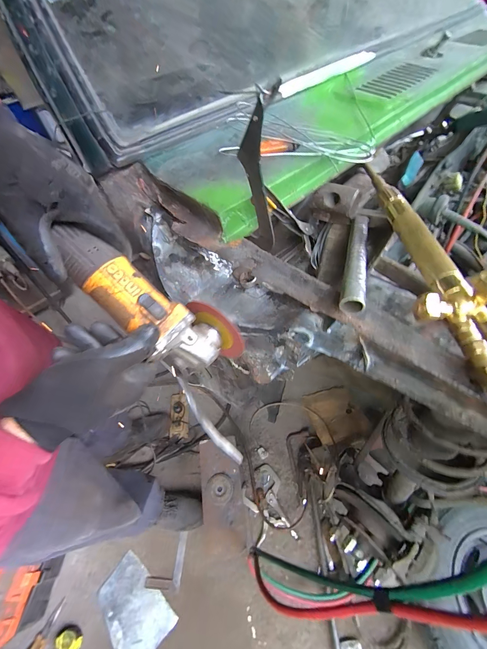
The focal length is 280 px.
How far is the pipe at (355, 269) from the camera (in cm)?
33.7
